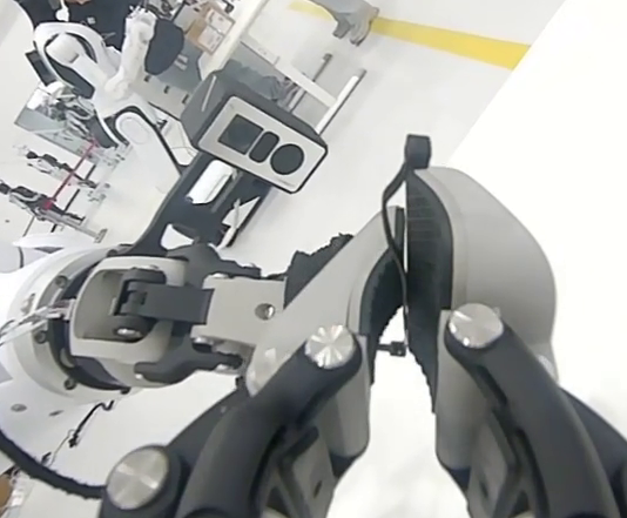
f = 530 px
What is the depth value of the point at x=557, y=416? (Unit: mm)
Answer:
71
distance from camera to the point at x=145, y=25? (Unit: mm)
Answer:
2574
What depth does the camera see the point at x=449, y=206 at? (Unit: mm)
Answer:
105
